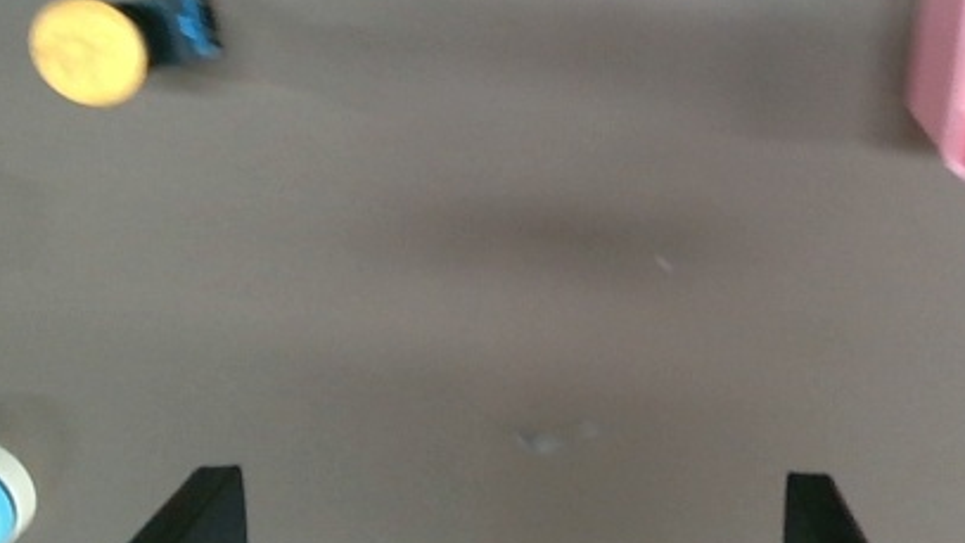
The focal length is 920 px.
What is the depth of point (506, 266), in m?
0.430
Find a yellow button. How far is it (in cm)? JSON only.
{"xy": [86, 41], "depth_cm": 32.5}
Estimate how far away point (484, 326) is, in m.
0.438
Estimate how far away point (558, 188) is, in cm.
42.0
